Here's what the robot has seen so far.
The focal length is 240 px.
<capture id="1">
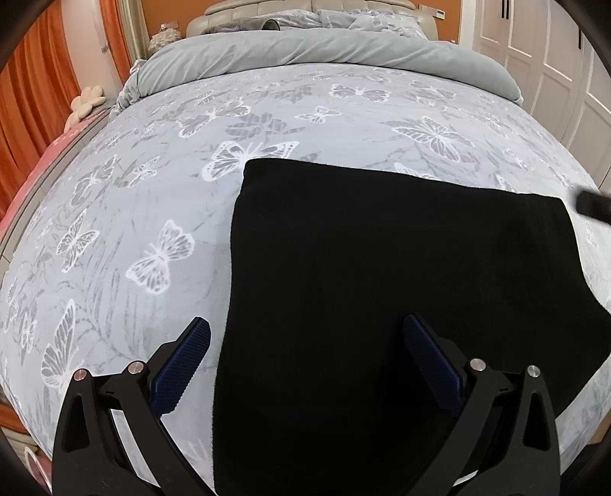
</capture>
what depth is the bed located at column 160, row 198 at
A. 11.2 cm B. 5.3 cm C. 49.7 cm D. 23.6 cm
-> D
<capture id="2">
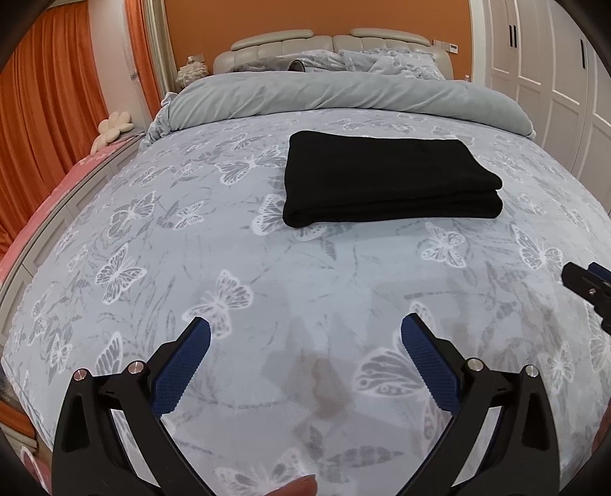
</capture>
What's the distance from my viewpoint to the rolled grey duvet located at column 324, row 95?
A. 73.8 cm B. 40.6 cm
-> A
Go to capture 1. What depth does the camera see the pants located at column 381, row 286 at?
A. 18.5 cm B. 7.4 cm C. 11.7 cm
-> C
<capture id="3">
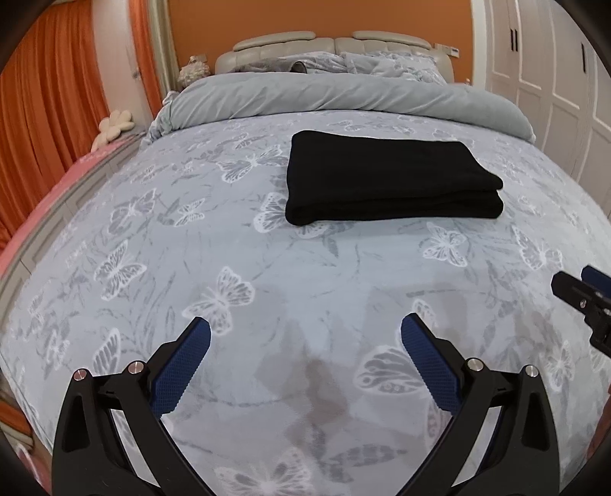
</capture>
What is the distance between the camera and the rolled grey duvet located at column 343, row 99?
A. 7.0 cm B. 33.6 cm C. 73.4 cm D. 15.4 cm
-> C
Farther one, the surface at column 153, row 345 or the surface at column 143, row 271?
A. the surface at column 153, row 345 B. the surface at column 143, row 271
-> B
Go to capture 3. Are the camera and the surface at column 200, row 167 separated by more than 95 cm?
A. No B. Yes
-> A
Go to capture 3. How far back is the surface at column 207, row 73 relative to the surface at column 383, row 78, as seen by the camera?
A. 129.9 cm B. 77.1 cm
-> B
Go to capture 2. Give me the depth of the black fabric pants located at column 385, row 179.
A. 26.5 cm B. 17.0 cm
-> A
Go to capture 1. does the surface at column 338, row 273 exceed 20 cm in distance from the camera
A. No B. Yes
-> A
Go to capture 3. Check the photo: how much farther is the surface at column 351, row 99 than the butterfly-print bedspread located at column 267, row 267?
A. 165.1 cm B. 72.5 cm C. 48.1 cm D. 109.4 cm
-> C
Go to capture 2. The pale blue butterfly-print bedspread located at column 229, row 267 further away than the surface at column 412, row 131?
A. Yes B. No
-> B
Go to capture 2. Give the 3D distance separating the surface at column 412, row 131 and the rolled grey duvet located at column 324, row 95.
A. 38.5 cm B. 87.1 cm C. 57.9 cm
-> A
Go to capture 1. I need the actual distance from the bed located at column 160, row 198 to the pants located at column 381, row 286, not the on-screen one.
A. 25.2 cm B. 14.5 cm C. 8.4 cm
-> A
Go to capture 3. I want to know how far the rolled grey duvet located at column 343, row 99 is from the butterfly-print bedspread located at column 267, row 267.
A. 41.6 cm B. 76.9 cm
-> B
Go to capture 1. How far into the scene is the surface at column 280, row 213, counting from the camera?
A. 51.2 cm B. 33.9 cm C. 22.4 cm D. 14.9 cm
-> D
